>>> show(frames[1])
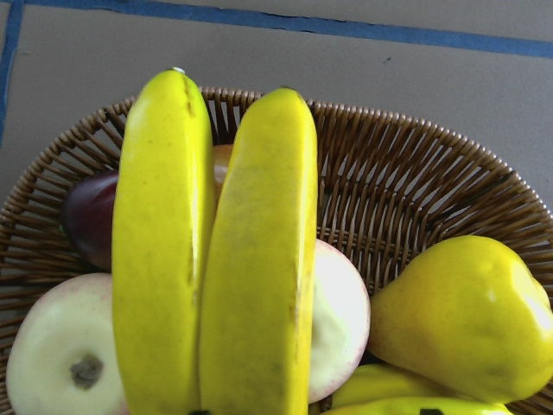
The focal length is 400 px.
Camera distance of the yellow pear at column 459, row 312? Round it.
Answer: About 7 in.
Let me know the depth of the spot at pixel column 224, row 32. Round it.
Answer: It's about 10 in away.
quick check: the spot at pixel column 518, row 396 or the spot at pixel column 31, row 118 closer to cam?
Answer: I'd say the spot at pixel column 518, row 396.
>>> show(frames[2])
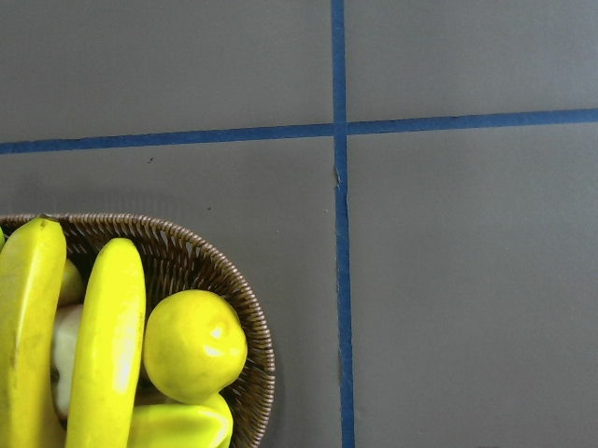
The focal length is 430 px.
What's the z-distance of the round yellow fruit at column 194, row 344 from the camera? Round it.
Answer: Approximately 11 in.
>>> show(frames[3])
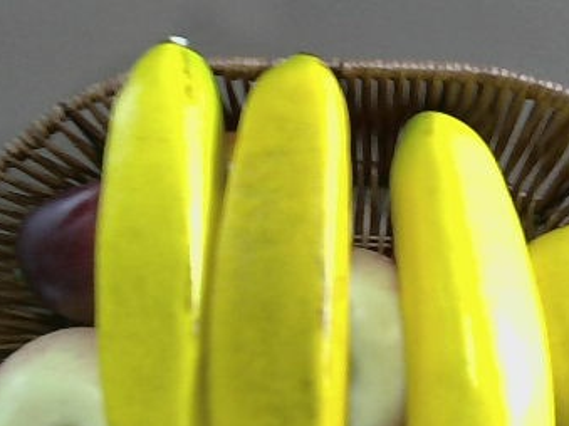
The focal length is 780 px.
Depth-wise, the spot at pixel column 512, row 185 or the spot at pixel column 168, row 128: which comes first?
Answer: The spot at pixel column 168, row 128 is closer.
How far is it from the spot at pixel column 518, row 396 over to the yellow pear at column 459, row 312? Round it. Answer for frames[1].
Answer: It's about 2 in.
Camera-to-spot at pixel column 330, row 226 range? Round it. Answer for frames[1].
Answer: It's 9 in away.
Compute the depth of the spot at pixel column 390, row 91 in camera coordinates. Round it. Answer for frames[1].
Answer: Maybe 10 in.
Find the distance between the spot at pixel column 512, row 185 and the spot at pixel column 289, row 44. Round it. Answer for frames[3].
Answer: I get 4 in.
